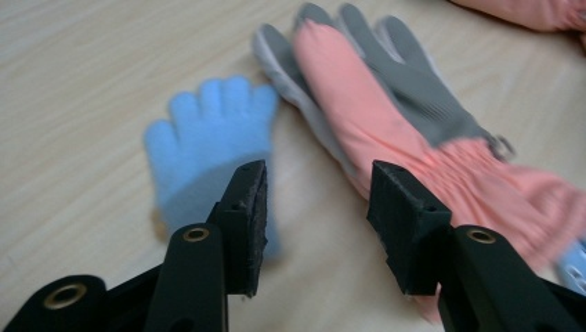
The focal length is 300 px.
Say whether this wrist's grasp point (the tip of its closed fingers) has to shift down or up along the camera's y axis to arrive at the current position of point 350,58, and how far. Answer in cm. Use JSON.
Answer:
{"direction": "up", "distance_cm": 6.7}

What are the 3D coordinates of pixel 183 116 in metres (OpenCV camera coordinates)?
(-0.074, -0.033, 0.202)

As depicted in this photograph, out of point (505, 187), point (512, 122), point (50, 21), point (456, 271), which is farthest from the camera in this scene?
point (50, 21)

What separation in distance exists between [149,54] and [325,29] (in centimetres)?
14.3

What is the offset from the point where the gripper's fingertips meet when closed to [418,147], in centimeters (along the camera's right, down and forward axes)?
(5.3, -1.7, 3.7)

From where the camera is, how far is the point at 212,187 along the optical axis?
0.585ft

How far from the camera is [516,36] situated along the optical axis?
0.26m

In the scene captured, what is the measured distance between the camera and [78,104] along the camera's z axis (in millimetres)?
206

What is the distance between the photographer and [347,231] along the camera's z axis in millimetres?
171

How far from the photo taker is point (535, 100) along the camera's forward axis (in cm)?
22.5

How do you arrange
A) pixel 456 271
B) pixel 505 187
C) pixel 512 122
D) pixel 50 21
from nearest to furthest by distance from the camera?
1. pixel 456 271
2. pixel 505 187
3. pixel 512 122
4. pixel 50 21

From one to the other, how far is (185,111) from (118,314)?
0.16 m

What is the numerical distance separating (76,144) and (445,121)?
22.5cm

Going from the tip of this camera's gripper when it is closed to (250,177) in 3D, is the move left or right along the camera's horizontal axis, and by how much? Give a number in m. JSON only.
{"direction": "left", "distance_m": 0.023}

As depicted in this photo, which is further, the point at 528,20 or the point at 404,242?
the point at 528,20

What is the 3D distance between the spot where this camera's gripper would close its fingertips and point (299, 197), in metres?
0.07

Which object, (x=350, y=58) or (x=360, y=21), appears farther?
(x=360, y=21)

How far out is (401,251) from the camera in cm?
8.0

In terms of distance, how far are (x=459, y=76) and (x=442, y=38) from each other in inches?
1.76

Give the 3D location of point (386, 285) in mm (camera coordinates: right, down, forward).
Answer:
(49, 63, 159)

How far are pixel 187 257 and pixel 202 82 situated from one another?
181 mm

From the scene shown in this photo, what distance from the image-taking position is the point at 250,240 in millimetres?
76

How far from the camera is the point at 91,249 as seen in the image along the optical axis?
0.16m

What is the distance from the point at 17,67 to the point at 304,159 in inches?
8.75

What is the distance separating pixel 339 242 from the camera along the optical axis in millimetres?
168

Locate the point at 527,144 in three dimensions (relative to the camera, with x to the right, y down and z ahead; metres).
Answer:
(0.162, -0.015, 0.206)

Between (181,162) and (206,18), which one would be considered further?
(206,18)
